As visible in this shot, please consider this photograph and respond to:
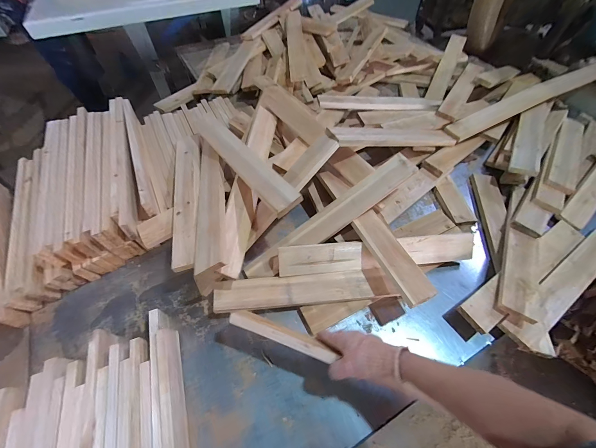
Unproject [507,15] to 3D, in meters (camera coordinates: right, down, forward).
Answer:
(1.197, -1.191, 1.520)

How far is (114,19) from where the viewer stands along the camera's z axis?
1161 mm

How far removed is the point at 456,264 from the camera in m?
0.728

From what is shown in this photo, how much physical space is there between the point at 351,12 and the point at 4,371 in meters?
1.927

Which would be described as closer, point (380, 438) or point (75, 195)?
point (75, 195)

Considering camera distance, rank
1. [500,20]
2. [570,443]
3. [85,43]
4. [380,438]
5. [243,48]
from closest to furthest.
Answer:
1. [570,443]
2. [380,438]
3. [243,48]
4. [500,20]
5. [85,43]

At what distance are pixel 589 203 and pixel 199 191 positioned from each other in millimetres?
1182

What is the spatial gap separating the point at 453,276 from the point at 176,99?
1243 mm

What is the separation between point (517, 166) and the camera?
870 millimetres

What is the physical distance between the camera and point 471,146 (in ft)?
3.229

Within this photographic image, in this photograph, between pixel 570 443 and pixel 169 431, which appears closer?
pixel 570 443

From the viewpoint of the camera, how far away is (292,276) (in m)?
0.633

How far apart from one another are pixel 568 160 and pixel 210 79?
4.502ft

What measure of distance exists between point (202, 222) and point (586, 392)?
1.853 m

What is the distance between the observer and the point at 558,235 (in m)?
0.783

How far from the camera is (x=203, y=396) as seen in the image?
0.544m

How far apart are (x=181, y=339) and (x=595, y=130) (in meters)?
1.744

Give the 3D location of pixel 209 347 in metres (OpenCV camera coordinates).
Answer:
(-0.200, 0.277, 0.596)

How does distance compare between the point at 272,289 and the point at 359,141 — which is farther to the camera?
the point at 359,141

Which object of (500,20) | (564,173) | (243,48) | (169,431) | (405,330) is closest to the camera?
(169,431)

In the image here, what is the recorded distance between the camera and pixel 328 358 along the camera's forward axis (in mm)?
483

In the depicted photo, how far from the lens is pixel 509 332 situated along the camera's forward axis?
0.592m

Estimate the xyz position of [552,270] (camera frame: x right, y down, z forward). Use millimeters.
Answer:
(673, 121, 701)
